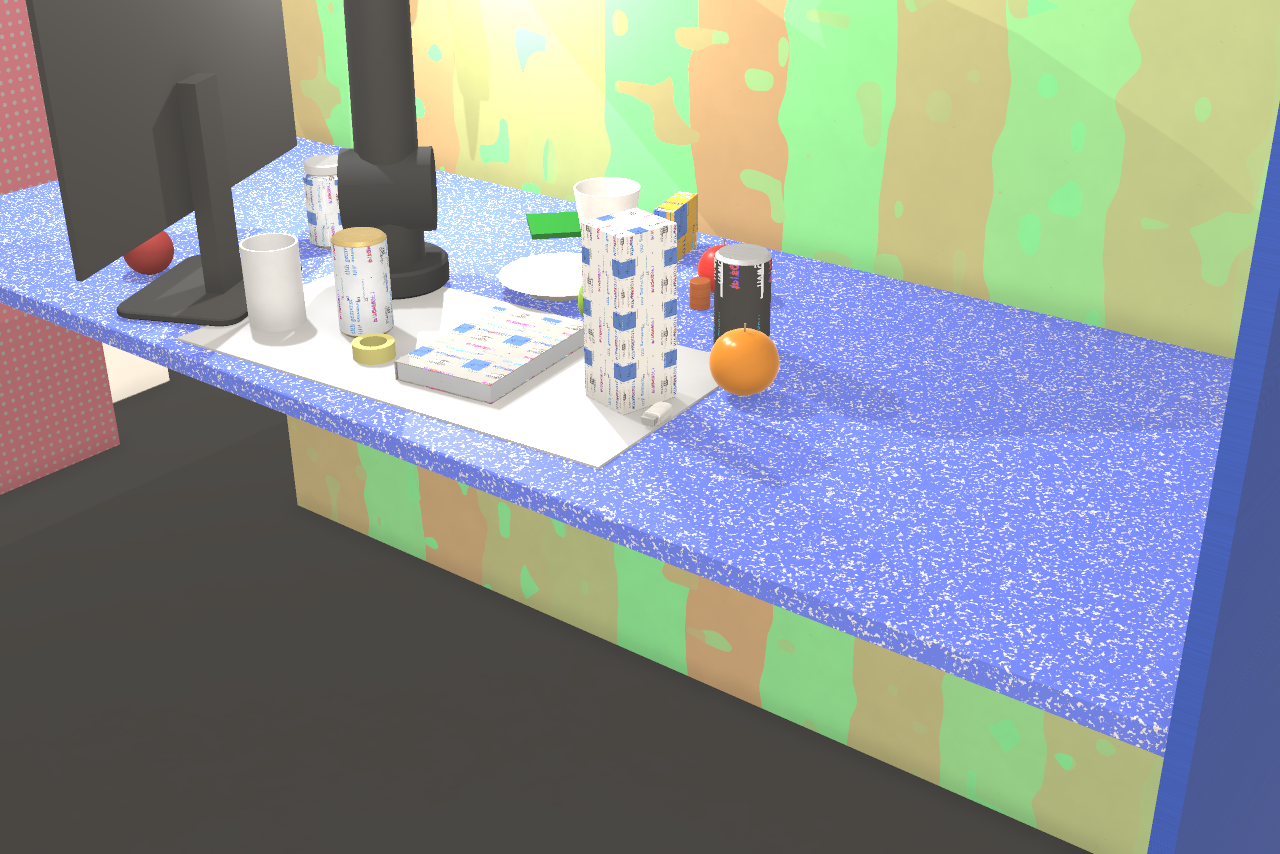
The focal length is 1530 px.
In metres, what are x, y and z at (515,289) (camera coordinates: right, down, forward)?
(-0.158, -0.175, 1.940)

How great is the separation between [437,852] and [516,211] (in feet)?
3.091

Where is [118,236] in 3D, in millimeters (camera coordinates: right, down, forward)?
(-600, -219, 1758)

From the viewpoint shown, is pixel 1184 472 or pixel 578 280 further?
pixel 578 280

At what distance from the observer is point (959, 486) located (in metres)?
1.503

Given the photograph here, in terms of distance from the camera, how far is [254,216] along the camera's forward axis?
7.497 feet

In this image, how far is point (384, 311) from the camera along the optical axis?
1843mm

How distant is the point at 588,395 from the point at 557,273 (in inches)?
15.22

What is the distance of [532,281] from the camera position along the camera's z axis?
200.8cm

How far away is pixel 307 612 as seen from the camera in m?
2.737

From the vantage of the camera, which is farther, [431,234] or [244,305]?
[431,234]

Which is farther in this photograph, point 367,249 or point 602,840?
point 602,840

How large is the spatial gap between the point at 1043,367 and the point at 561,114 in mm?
880

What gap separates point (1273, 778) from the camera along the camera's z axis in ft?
4.752

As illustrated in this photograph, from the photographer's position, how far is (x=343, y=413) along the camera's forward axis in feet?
5.465

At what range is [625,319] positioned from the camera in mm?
1602

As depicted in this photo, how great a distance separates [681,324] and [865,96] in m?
0.386
